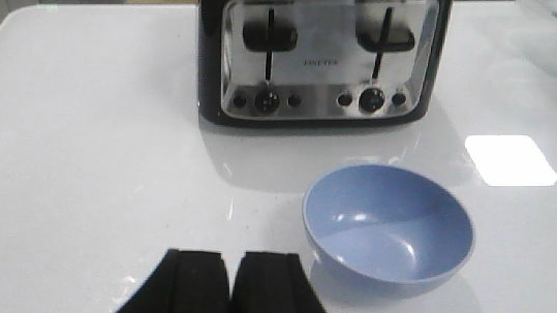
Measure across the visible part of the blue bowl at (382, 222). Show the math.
Actual span ≈ 13.2 cm
Opposite edges: (305, 224), (471, 224)
Apparent span = 471 − 305 = 166 px
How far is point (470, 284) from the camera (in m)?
0.431
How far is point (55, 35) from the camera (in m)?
0.781
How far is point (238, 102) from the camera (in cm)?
55.8
